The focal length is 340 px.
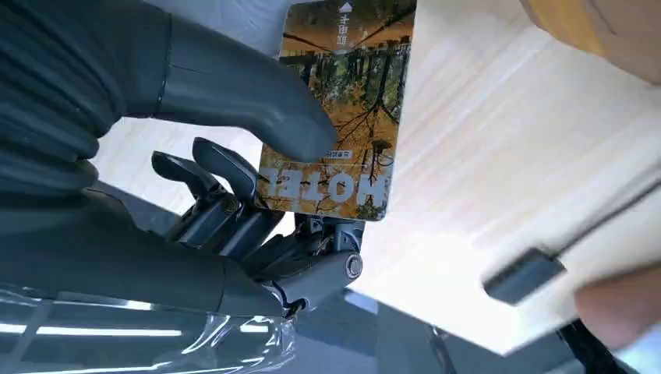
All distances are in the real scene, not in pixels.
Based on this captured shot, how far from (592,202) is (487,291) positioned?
0.421 feet

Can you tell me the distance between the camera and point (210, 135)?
0.201 m

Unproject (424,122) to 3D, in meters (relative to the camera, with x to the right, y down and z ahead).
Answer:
(0.062, -0.044, 0.223)

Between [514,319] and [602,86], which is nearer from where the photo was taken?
[602,86]

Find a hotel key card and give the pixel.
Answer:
(337, 117)

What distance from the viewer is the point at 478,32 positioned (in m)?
0.193

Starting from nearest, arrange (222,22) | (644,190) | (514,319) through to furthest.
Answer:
(222,22) → (644,190) → (514,319)

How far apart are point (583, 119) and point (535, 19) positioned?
0.333 feet

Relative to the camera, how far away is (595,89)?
9.02 inches

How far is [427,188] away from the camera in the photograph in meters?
0.260

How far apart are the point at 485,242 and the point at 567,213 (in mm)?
78

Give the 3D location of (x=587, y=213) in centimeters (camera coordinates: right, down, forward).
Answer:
(24.0, 2.3, 31.2)

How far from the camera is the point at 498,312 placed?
1.298ft

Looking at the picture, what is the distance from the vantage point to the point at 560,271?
1.103ft

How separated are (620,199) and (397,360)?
1184mm

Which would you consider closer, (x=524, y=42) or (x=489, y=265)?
(x=524, y=42)

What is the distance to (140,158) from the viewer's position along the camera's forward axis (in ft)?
0.681

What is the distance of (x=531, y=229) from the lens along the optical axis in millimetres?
313
